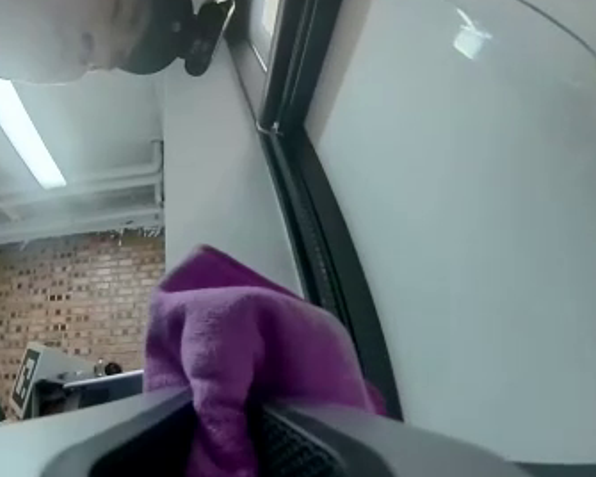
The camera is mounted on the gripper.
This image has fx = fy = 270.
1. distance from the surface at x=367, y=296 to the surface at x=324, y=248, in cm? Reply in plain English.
The distance of the surface at x=367, y=296 from the surface at x=324, y=248 is about 12.1 cm.
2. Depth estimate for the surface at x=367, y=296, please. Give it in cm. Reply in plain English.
The depth of the surface at x=367, y=296 is 50.3 cm.
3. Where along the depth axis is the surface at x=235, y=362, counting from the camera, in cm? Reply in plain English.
Measured from the camera, the surface at x=235, y=362 is 9.1 cm away.
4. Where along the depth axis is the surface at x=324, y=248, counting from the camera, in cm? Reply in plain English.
In this image, the depth of the surface at x=324, y=248 is roughly 53.6 cm.
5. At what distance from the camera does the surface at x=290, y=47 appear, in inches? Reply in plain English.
In this image, the depth of the surface at x=290, y=47 is roughly 20.4 in.
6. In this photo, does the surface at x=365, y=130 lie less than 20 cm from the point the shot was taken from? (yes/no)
No
